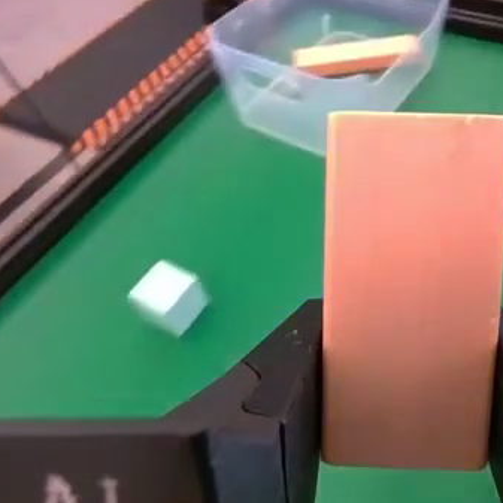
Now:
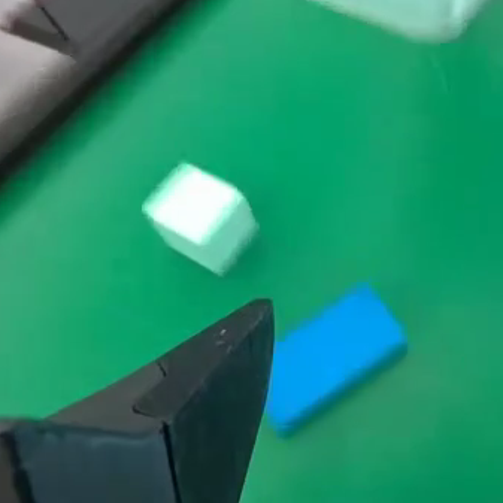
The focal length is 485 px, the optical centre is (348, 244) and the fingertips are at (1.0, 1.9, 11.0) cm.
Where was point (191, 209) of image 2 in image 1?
[160, 293]
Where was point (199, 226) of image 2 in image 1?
[165, 304]
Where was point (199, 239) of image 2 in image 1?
[164, 312]
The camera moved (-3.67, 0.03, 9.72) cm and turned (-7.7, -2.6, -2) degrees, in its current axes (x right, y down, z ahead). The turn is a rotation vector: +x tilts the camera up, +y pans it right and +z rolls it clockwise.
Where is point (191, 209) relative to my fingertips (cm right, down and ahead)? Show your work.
Match in image 1: (160, 293)
Lens distortion: small, but the parallax is too slight for a reliable depth
Depth by eye ≈ 20.0 cm
Right of the camera = (x − centre x) × depth ÷ focal length = (191 − 348) × 20.0 ÷ 485 = -6.5 cm
Down from the camera = (y − centre y) × depth ÷ focal length = (209 − 244) × 20.0 ÷ 485 = -1.4 cm
Offset = (right, down, depth) − fingertips = (-6.5, -1.4, 20.0) − (1.0, 1.9, 11.0) = (-7.5, -3.3, 9.0) cm
Would closing now pinch that exact spot? no
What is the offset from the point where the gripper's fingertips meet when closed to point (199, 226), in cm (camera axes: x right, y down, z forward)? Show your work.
Match in image 1: (165, 304)
Lens distortion: small
Without the rotation = (165, 304) rotated by (7.7, 2.6, 2) degrees = (190, 232)
Shift in x = 190 − 199 = -9 px, too small to triangulate
Depth by eye ≈ 19.6 cm
Right of the camera = (x − centre x) × depth ÷ focal length = (199 − 348) × 19.6 ÷ 485 = -6.0 cm
Down from the camera = (y − centre y) × depth ÷ focal length = (226 − 244) × 19.6 ÷ 485 = -0.7 cm
Offset = (right, down, depth) − fingertips = (-6.0, -0.7, 19.6) − (1.0, 1.9, 11.0) = (-7.0, -2.6, 8.6) cm
Would closing now pinch that exact spot? no
